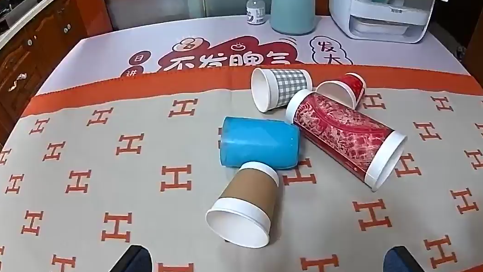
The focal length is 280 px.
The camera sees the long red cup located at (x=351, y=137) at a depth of 37.2 cm.
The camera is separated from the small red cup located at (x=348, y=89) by 43.8 cm.
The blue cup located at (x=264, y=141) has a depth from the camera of 38.5 cm.
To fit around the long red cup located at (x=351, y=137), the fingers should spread 7.7 cm.
